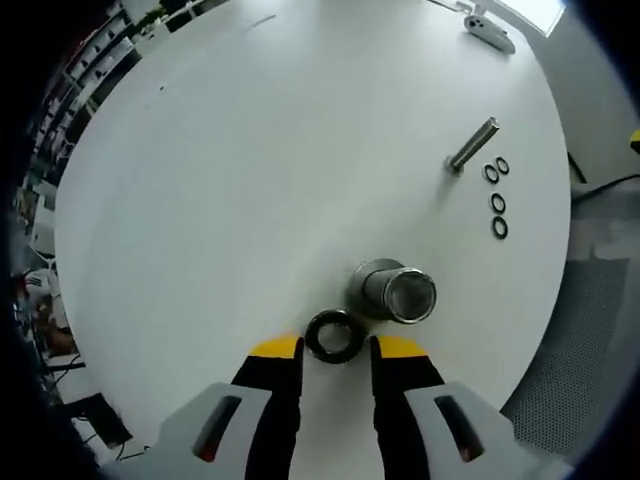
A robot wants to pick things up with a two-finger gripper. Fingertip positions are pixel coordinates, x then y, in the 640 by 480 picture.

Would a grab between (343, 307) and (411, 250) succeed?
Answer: Yes

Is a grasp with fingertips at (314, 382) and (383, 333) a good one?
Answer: No

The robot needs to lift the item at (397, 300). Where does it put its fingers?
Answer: [[377, 334], [399, 249]]

